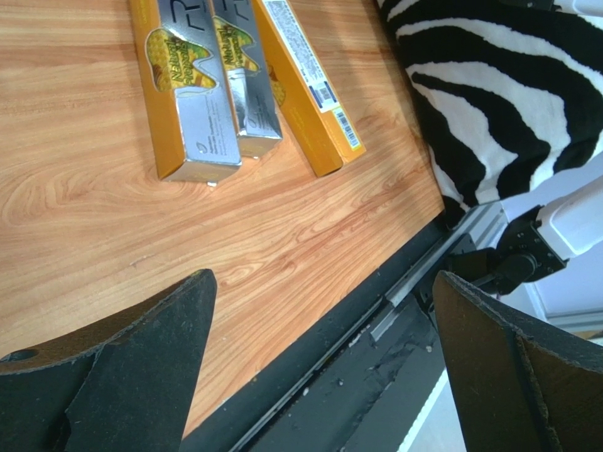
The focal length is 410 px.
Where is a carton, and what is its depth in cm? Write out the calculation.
Pixel: (193, 132)
Opposite edges: (144, 96), (226, 82)
Apparent span = √((226 − 144)² + (96 − 82)²) = 83 px
Physical span ≈ 6.1 cm
Distance = focal length × physical span ÷ apparent span = 410 × 6.1 ÷ 83 = 30.1 cm
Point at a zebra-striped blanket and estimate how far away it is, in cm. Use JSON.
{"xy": [548, 88], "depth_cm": 52.8}
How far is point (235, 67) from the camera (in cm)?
33.1
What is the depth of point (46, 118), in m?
0.255
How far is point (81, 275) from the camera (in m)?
0.247
